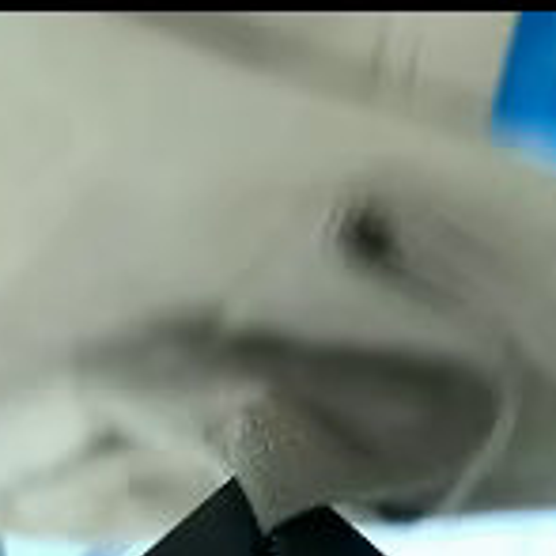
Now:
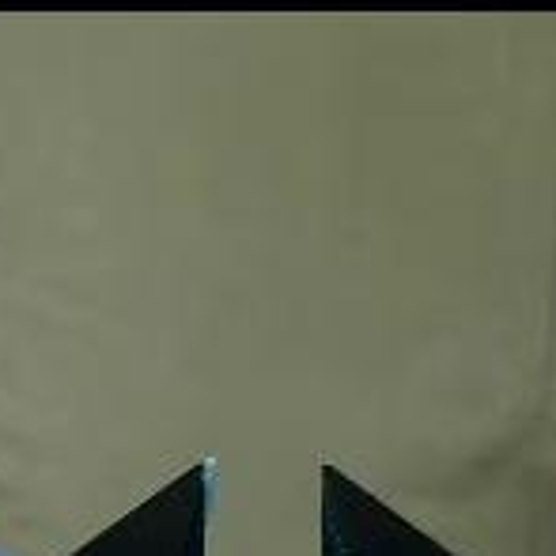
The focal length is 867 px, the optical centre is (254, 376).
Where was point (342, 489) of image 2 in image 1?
on the gripper
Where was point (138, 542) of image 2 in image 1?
on the gripper
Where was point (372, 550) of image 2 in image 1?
on the gripper
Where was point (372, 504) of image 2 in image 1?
on the gripper
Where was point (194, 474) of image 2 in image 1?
on the gripper
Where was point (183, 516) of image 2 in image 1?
on the gripper
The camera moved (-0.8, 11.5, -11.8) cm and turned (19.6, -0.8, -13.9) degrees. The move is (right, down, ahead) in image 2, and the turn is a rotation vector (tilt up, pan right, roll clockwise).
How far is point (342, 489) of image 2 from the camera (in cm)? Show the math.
In image 1: it moves with the camera, so can't triangulate
Depth by eye ~ 18.4 cm
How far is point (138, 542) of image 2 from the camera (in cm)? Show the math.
In image 1: it moves with the camera, so can't triangulate
Depth by eye ~ 15.3 cm
